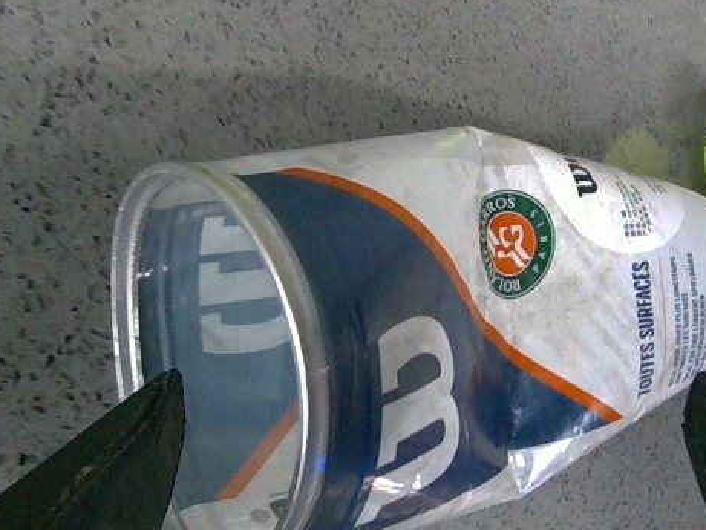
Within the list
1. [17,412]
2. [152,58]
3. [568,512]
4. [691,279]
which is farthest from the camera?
[568,512]

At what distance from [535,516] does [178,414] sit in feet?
0.573

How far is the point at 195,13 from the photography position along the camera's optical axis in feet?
0.520

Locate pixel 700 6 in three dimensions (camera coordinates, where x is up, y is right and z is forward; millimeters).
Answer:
(159, 214, 368)

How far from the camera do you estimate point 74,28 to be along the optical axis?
0.459 ft

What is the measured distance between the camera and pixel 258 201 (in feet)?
0.343

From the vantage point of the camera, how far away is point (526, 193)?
0.148 meters

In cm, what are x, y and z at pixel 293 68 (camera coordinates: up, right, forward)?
(5.6, -1.7, 17.6)

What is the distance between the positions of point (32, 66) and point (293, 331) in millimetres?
89

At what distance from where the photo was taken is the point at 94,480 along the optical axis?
0.244 ft

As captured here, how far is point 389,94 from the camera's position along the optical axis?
198mm

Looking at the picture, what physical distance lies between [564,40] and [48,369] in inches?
9.52

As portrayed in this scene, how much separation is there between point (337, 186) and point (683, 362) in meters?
0.131

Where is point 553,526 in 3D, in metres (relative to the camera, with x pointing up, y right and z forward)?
(-0.102, 0.078, 0.234)

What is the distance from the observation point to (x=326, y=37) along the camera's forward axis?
0.184 meters

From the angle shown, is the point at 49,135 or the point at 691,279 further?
the point at 691,279

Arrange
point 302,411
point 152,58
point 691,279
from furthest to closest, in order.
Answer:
point 691,279 → point 152,58 → point 302,411

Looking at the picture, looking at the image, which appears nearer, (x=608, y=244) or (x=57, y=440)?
(x=57, y=440)

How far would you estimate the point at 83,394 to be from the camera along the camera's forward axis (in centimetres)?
13.5

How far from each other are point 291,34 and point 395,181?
7.7cm

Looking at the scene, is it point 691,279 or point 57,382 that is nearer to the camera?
point 57,382

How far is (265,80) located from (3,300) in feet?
0.285

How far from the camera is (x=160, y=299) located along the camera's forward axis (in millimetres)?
142
